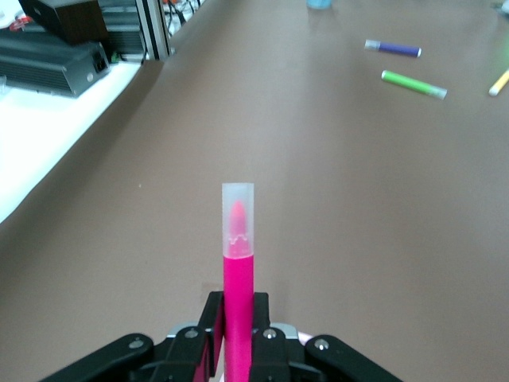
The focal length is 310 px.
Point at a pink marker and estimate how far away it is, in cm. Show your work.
Pixel: (237, 194)
Edge pixels: (223, 282), (253, 282)
Apparent span = 253 − 223 = 30 px
True span ≈ 1.4 cm
Distance from the camera = focal length × true span / apparent span = 310 × 1.4 / 30 = 14.5 cm
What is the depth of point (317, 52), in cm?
73.0
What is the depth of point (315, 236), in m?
0.38
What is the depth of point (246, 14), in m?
0.90
